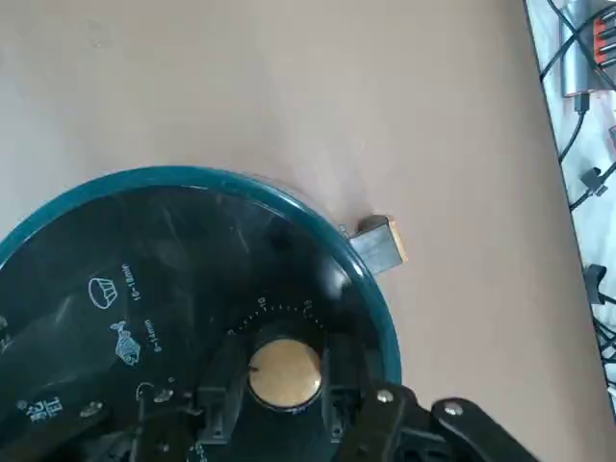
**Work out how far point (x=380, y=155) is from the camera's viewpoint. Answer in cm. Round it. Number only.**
43

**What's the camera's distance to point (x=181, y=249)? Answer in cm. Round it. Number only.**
17

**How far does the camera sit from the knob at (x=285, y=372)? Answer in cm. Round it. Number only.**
15

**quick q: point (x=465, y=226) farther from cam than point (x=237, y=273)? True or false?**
True

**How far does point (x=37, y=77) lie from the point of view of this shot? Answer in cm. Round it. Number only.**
42

